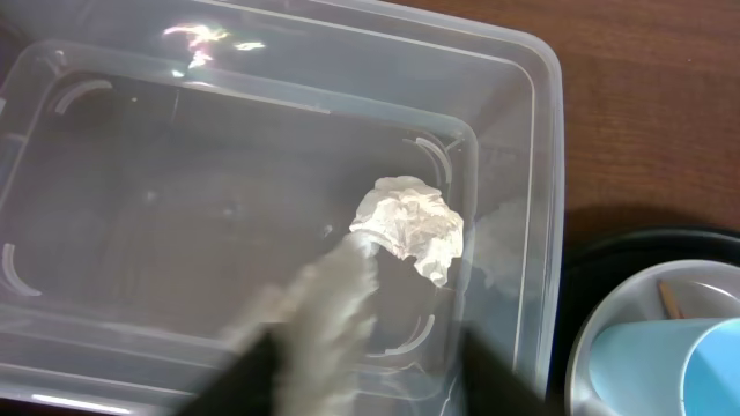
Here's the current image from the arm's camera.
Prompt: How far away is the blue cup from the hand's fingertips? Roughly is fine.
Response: ~16 centimeters

